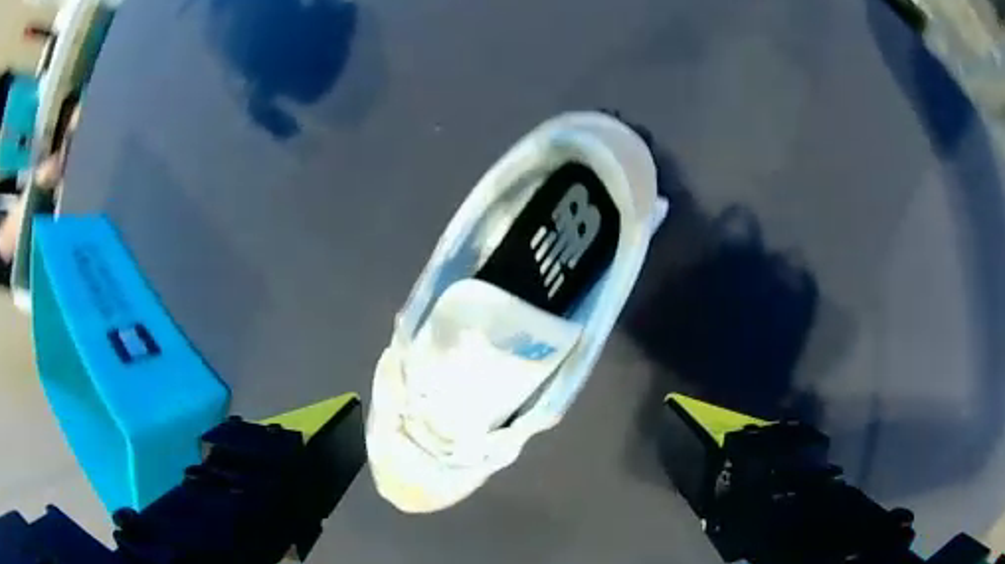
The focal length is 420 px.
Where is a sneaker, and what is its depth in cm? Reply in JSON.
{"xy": [511, 323], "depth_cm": 17.1}
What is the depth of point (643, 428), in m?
0.27
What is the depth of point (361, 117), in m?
0.30
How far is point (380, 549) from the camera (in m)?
0.32
